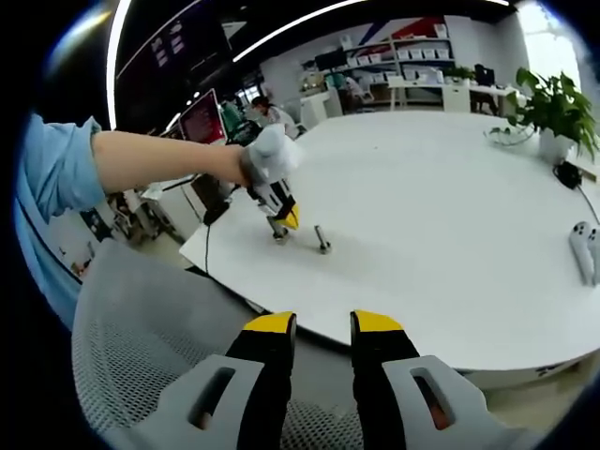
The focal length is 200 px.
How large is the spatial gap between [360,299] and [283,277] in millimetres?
147

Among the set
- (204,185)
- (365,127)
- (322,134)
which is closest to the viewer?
(365,127)

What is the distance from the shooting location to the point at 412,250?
0.986ft

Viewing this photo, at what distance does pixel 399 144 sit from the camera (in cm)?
60.3

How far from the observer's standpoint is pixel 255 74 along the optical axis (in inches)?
152.24

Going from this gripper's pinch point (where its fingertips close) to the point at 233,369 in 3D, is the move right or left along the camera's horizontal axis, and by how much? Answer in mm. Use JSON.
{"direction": "left", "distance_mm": 41}

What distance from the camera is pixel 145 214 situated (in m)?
2.826

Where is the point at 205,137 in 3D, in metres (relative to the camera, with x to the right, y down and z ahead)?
(-0.490, -0.399, 0.737)

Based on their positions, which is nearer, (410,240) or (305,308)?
(305,308)

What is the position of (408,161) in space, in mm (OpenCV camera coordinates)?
(271, -184, 507)

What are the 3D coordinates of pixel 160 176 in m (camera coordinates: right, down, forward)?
(-0.226, -0.072, 0.222)

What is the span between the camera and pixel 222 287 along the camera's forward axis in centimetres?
39.5

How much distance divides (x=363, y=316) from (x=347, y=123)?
1103 mm

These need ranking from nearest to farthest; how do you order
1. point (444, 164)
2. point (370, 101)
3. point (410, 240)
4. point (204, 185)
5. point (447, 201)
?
point (410, 240) → point (447, 201) → point (444, 164) → point (204, 185) → point (370, 101)

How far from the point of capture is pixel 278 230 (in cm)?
41.1

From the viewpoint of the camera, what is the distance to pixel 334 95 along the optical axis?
3.284 meters

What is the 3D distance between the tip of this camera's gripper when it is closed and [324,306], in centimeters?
16.8

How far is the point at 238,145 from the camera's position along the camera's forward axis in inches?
10.83

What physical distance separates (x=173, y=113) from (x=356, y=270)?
565.0cm

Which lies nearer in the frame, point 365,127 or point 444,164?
point 444,164

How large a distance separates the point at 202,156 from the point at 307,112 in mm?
3273

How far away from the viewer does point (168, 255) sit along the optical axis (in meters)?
2.293

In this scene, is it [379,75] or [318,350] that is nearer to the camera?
[318,350]

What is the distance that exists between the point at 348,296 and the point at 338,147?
0.612 metres

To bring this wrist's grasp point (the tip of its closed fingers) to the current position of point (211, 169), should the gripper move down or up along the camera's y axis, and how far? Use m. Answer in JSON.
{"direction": "up", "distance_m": 0.139}

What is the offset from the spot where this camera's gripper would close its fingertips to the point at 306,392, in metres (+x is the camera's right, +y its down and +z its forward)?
(-0.022, 0.160, 0.061)

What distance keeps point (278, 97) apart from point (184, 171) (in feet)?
17.045
